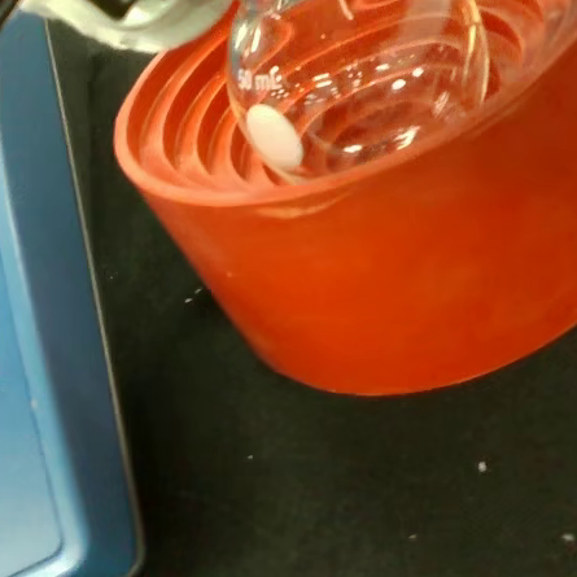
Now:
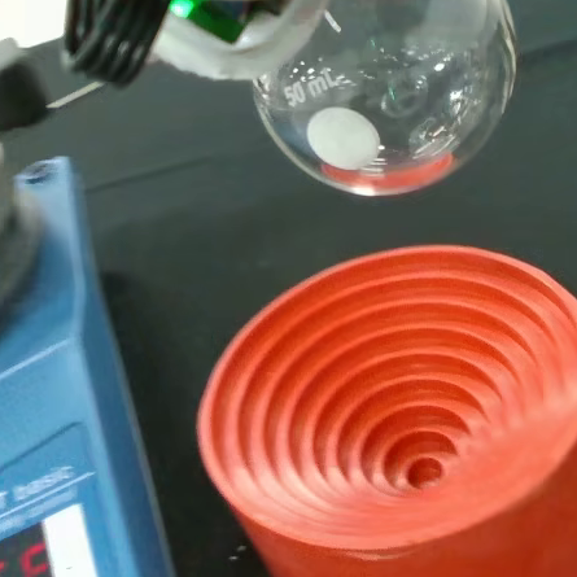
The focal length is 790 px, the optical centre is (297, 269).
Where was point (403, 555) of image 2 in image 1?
[330, 205]
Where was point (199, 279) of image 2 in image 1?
hidden
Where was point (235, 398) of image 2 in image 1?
[166, 96]
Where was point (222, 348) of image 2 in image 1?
hidden
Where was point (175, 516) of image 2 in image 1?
[133, 270]
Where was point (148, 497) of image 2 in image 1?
[69, 214]
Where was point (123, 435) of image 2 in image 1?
[40, 147]
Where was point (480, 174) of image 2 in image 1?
out of view
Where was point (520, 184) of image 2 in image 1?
out of view
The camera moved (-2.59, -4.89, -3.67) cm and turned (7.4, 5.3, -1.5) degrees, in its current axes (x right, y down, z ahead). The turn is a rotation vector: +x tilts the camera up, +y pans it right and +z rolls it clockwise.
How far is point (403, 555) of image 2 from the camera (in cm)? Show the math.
In image 1: (330, 205)
Lens distortion: small
With the camera's turn undone = (330, 205) rotated by (-7.4, -5.3, 1.5) degrees = (257, 307)
Shift in y = 307 - 555 = -248 px
Pixels from centre = 307 - 269 = 38 px
Depth = (focal length * move down - pixels from centre * move ahead) / shift = (790 * (-4.89) - 38 * (-3.67)) / (-248) = (-3863.1 - (-139.46)) / (-248) = -3723.64 / (-248) = 15.0 cm
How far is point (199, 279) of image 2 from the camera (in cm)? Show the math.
In image 1: hidden, so can't triangulate
Depth: about 33.4 cm
